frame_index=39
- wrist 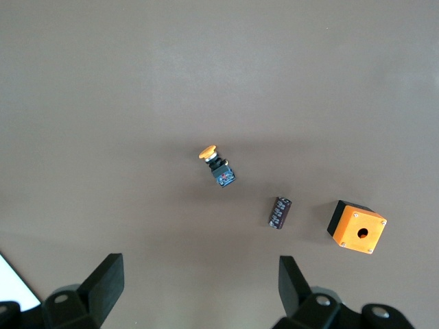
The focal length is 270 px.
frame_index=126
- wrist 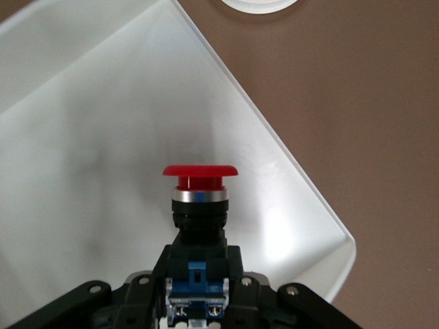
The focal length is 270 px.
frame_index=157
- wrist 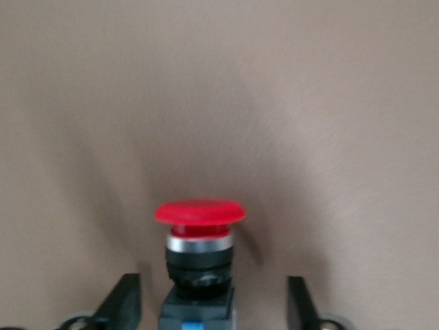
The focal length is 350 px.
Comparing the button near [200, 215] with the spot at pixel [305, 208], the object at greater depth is the spot at pixel [305, 208].
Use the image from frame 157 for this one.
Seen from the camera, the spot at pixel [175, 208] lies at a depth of 144 mm.
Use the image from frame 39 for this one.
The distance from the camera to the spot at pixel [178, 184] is 549 mm.
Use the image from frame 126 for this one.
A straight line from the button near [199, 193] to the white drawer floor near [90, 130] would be 154 mm long.
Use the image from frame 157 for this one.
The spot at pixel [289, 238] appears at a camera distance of 168 mm.
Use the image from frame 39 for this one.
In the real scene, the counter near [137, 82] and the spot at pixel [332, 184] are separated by 441 mm, point to point.
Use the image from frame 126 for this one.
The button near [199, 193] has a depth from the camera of 134 mm.
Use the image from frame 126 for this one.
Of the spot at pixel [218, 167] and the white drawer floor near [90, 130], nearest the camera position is the spot at pixel [218, 167].
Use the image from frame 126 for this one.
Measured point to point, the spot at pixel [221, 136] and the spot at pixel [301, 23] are 213 mm apart.
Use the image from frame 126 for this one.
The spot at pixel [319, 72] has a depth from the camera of 338 mm.
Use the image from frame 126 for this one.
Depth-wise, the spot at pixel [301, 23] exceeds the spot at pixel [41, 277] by 95 mm.
